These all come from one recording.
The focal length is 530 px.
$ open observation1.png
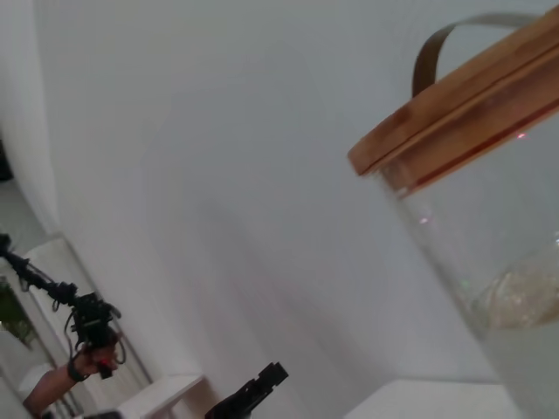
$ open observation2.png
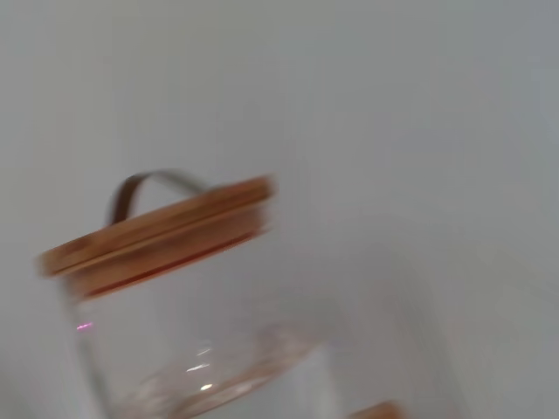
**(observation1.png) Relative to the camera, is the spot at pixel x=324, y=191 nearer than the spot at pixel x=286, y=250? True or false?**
True

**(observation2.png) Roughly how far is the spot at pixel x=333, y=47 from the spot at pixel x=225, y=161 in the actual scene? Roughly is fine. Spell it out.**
Five inches

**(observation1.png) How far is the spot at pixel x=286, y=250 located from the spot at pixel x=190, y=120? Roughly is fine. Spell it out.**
Twelve inches

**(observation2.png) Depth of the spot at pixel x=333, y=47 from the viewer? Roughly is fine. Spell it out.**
Seventeen inches

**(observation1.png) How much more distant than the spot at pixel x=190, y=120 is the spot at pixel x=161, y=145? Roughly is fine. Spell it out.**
Seven inches

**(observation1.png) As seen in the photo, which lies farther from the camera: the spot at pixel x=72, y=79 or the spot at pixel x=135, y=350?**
The spot at pixel x=135, y=350

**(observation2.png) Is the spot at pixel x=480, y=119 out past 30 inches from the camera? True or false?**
False

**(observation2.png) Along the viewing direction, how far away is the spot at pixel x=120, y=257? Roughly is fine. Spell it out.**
Eleven inches

